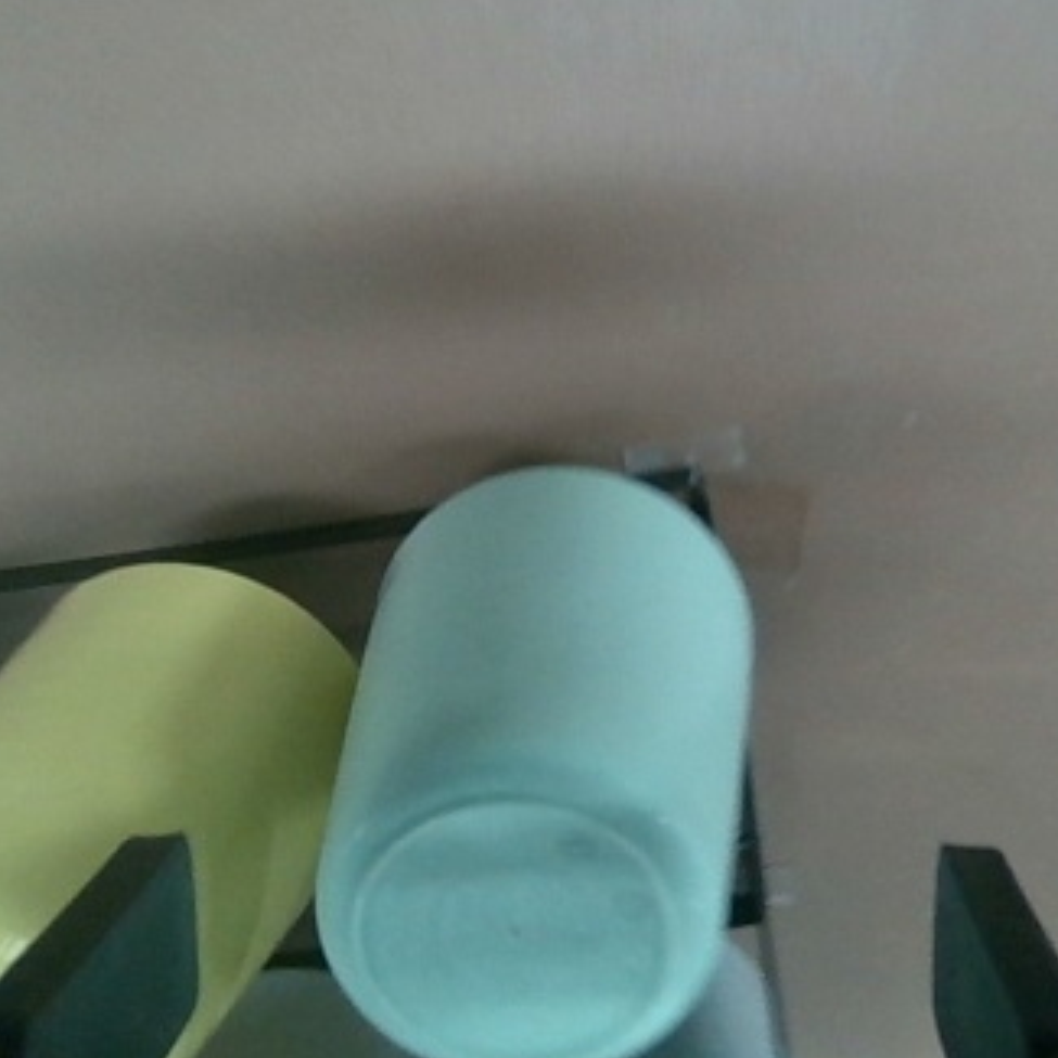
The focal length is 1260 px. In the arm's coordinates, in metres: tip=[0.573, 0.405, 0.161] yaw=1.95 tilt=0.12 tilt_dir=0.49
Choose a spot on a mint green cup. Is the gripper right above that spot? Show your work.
Mint green cup: at (538, 773)
Going straight down, the gripper lands at: (577, 850)
Offset right in the image ≈ -0.004 m
Offset up in the image ≈ 0.010 m
Image right, in the arm's axes = (cos(yaw), sin(yaw)) = (cos(1.95), sin(1.95)) = (-0.370, 0.929)
Image up, in the arm's axes = (-sin(yaw), cos(yaw)) = (-0.929, -0.370)
Move = offset right · image right + offset up · image up = -0.004 · (-0.370, 0.929) + 0.010 · (-0.929, -0.370) = (-0.008, -0.007) m
New position = tip + move = (0.573, 0.405) + (-0.008, -0.007) = (0.565, 0.398) m
Distance to move = √((-0.008)² + (-0.007)²) = 0.011 m
Lined up (within 0.02 m)? 0.011 < 0.02, so yes
